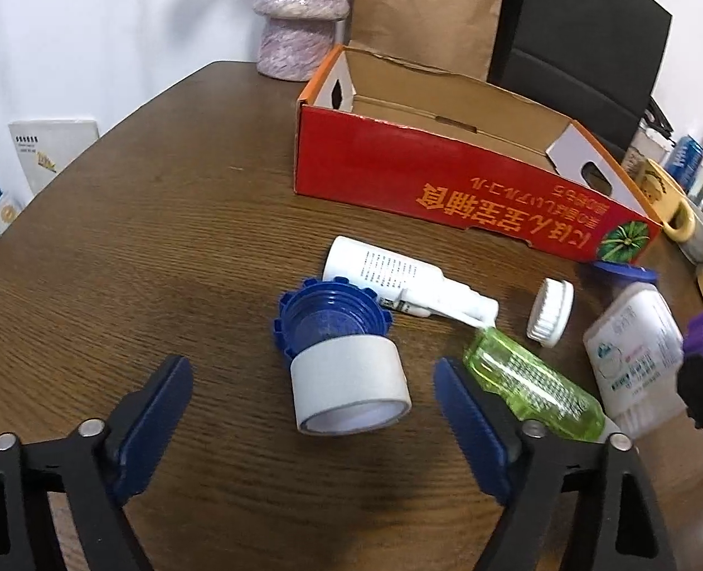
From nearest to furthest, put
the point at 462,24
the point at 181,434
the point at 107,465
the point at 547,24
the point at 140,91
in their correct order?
the point at 107,465, the point at 181,434, the point at 547,24, the point at 462,24, the point at 140,91

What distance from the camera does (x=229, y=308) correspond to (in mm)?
169

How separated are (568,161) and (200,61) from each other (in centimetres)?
60.0

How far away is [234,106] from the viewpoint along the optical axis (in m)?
0.326

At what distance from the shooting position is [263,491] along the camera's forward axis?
117 millimetres

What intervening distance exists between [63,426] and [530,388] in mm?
215

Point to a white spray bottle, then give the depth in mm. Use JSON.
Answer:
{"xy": [398, 279], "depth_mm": 169}

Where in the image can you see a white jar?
(635, 349)

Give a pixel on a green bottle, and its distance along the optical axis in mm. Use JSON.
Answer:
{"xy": [531, 391], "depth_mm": 138}

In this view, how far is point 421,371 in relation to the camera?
167mm

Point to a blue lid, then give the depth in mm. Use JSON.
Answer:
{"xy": [326, 313], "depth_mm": 152}

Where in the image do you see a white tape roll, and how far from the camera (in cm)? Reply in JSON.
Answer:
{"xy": [347, 383], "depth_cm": 11.2}

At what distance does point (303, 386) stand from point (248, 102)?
1.113ft

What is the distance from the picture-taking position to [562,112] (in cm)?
37.2

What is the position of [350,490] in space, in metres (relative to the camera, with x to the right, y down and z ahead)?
(0.002, 0.085, 0.124)

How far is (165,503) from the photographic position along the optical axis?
0.103 m

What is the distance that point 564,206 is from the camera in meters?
0.213

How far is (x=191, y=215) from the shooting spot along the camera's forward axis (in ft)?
0.674

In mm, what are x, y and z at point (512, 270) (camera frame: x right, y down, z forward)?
(117, -9, 230)

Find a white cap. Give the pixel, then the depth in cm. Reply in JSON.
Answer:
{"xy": [551, 311], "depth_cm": 16.9}

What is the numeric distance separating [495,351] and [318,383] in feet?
0.274

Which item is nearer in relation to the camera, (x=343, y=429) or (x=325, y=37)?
(x=343, y=429)

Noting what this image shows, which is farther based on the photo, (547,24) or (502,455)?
(547,24)
